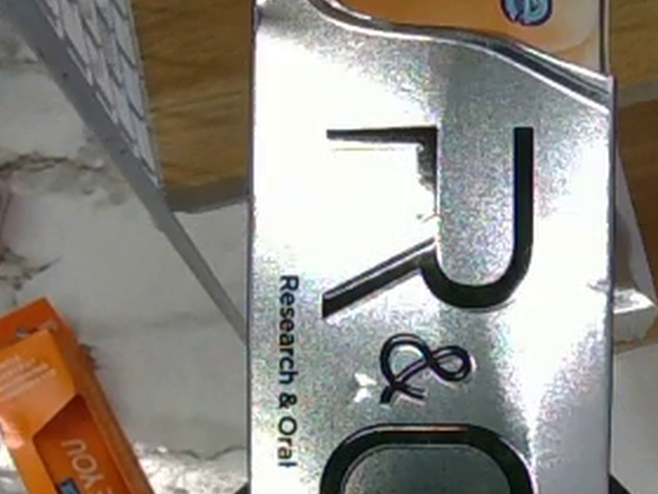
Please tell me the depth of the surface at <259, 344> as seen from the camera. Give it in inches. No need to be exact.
5 in
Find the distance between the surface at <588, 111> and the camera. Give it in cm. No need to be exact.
12 cm
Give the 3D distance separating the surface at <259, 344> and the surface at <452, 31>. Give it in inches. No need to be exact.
2 in
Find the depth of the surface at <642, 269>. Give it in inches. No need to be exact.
15 in
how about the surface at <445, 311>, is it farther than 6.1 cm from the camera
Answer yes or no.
Yes
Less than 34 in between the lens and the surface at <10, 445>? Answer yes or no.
Yes
